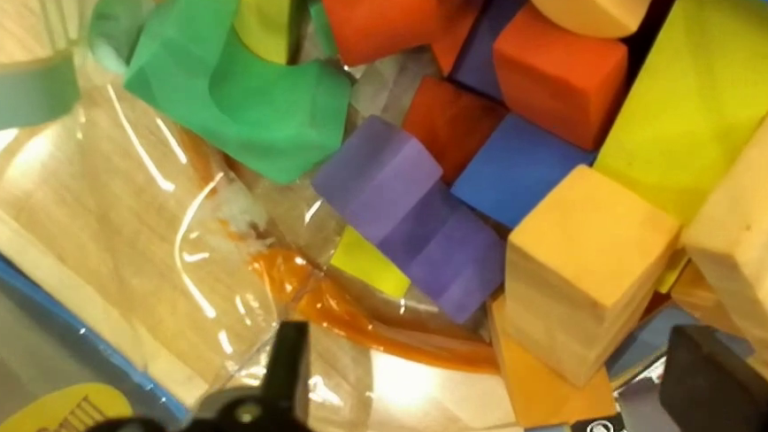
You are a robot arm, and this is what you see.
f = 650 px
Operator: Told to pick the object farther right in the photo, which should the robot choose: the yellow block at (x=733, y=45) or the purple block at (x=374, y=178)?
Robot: the yellow block
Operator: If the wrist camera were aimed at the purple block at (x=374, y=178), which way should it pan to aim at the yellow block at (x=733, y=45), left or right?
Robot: right
